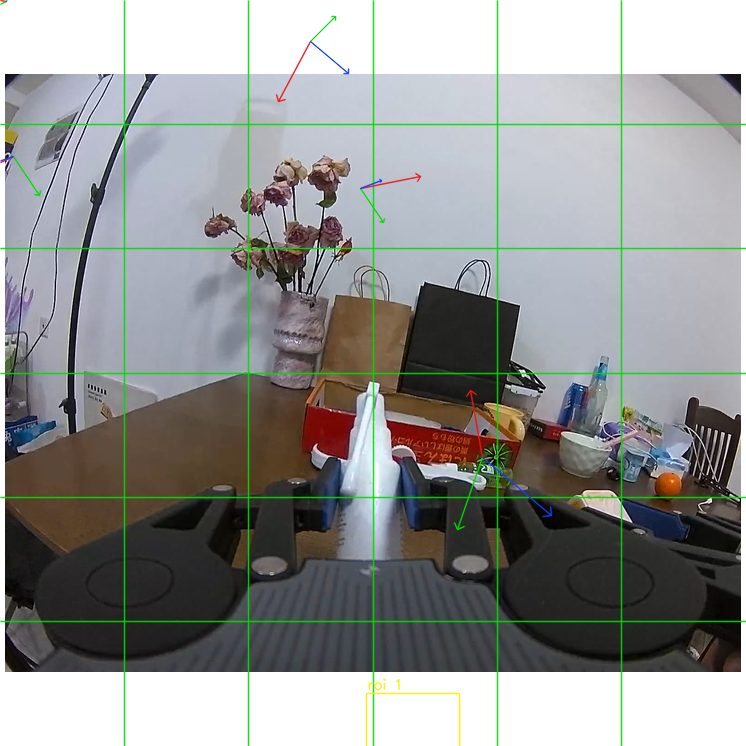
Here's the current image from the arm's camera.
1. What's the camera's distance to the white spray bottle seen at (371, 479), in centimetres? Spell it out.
thirteen centimetres
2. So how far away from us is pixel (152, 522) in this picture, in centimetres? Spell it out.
seven centimetres
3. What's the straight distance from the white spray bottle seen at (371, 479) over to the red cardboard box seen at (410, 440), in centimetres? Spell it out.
thirty-six centimetres
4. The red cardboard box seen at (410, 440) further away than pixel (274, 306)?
no
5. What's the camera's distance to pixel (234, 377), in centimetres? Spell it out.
eighty-four centimetres
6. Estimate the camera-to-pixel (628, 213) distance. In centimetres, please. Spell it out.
eighty-one centimetres
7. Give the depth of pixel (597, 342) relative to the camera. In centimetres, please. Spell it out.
eighty-nine centimetres
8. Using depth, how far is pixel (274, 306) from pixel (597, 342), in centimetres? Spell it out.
ninety-eight centimetres
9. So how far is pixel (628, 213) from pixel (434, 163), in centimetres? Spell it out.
sixty-eight centimetres
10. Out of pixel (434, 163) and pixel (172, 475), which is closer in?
pixel (172, 475)
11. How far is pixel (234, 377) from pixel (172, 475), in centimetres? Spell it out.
fifty-four centimetres
